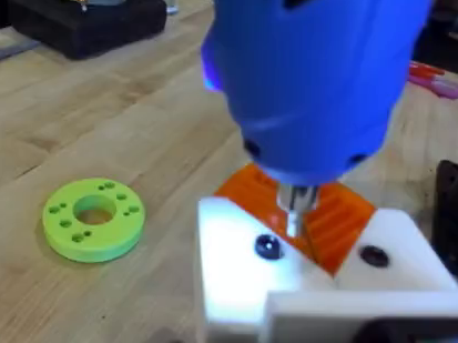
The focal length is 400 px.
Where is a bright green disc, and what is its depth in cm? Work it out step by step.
Position in the image: (90, 238)
Opposite edges: (42, 220), (143, 220)
Span in pixels = 143 − 42 = 101 px
True span ≈ 8.5 cm
Distance = focal length × true span / span in pixels = 400 × 8.5 / 101 = 33.7 cm
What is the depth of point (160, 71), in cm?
64.5
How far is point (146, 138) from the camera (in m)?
0.491
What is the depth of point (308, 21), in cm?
7.5
